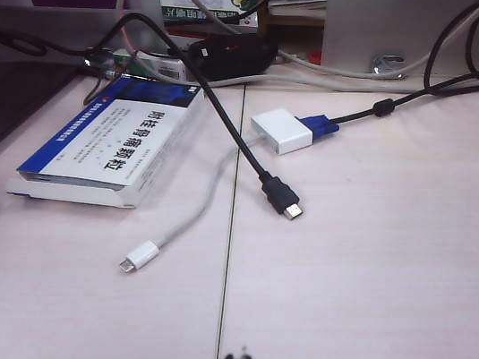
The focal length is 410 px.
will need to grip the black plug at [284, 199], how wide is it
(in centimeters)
approximately 2cm

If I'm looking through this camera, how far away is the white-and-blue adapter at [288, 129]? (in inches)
approximately 16in

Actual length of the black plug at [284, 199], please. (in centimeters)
approximately 4cm

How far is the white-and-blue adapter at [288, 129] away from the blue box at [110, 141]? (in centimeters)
approximately 16cm

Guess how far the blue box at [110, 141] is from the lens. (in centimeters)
approximately 36cm

